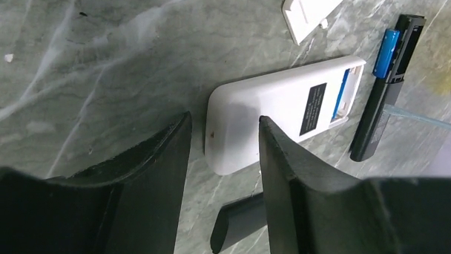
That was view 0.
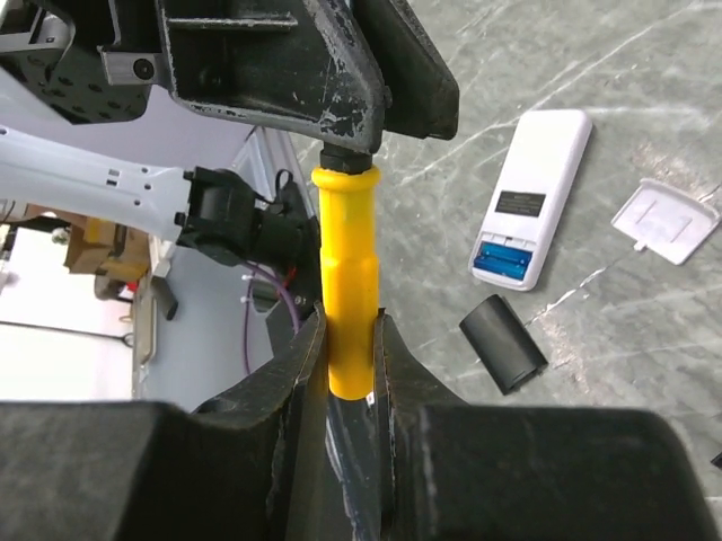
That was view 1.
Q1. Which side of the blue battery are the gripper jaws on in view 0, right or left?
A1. left

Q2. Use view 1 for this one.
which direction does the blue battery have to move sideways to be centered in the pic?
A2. left

